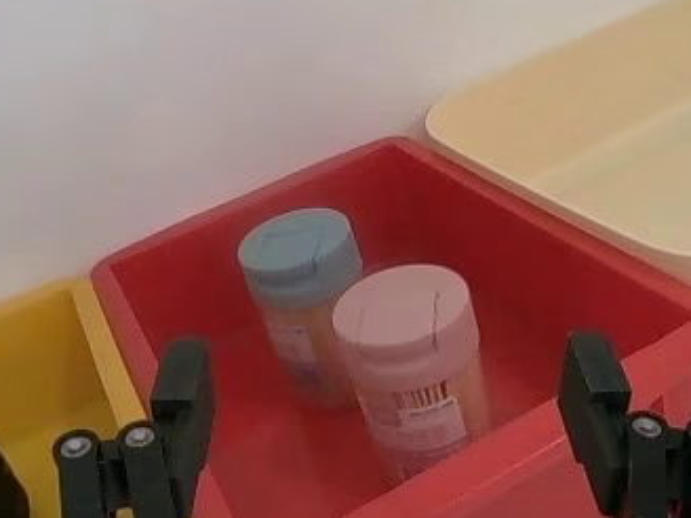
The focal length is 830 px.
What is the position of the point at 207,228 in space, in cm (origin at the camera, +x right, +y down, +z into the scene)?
(-7.3, -1.6, 44.4)

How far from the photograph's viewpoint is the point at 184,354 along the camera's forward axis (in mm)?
174

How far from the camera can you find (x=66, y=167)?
16.42 inches

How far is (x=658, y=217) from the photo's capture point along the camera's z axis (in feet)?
1.567

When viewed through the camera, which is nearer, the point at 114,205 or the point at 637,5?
the point at 114,205

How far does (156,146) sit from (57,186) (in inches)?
2.10

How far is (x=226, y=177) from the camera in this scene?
1.509 feet

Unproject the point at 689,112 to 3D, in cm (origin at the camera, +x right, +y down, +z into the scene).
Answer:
(24.2, -10.3, 57.4)

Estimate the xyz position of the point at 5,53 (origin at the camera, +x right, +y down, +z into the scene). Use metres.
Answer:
(-0.156, -0.094, 0.387)

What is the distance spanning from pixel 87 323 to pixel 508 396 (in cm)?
19.4

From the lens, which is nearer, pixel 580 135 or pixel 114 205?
pixel 114 205

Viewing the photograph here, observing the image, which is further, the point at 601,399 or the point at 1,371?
the point at 1,371

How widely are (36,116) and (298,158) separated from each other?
0.142 metres

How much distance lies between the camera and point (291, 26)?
0.446 m

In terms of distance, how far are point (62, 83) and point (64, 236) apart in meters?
0.078

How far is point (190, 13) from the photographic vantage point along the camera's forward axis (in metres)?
0.420

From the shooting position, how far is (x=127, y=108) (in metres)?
0.421

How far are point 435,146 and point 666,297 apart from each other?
18.8 cm

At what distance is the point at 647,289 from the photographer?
309 mm

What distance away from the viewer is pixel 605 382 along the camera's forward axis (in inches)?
6.44

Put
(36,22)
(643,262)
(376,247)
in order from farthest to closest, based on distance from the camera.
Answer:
(376,247) > (36,22) > (643,262)

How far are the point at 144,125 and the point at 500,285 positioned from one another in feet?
0.649

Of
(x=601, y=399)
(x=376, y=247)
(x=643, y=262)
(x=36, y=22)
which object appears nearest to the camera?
(x=601, y=399)
